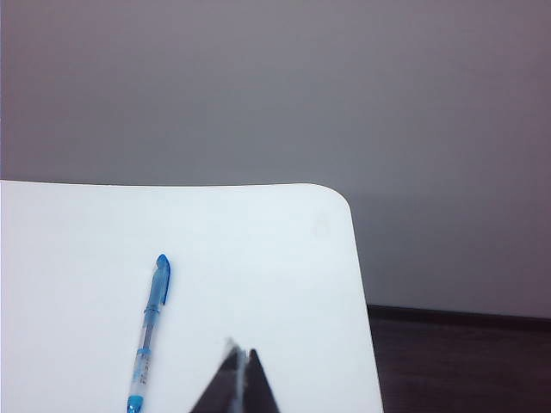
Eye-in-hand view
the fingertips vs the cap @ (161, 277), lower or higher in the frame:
lower
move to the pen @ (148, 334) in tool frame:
left 10.1 cm / down 17.4 cm / forward 15.3 cm
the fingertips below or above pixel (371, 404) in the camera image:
above
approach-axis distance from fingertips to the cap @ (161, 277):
21.1 cm
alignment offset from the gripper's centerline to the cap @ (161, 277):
left 10.6 cm / down 16.6 cm
